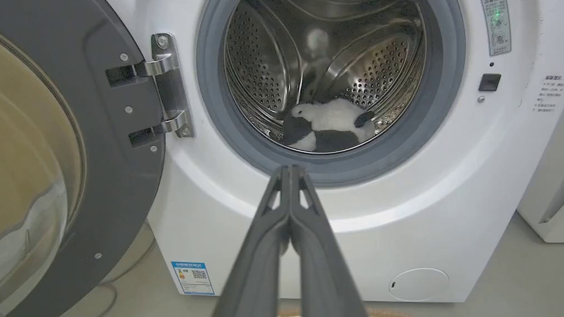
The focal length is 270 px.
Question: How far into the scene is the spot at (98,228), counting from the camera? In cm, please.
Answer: 33.7 cm.

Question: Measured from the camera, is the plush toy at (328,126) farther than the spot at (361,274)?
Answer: Yes.

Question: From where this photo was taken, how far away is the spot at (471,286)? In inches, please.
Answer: 19.8 in.

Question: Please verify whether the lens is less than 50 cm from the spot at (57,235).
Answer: Yes.

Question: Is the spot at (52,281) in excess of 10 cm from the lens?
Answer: Yes.

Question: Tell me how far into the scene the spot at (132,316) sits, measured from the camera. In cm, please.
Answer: 59.4 cm.

